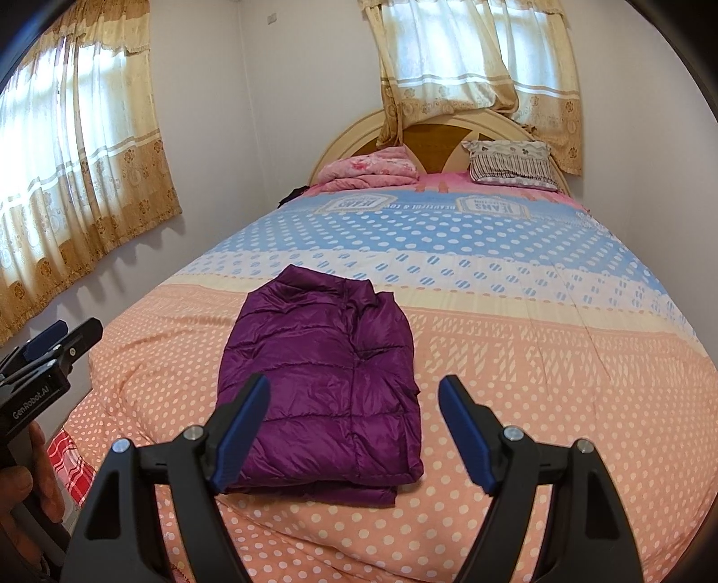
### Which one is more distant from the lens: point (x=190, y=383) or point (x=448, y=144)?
Point (x=448, y=144)

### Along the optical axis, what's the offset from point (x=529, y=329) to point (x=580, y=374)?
Approx. -9.8 centimeters

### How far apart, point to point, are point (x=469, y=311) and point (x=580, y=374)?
Approx. 22.2 centimeters

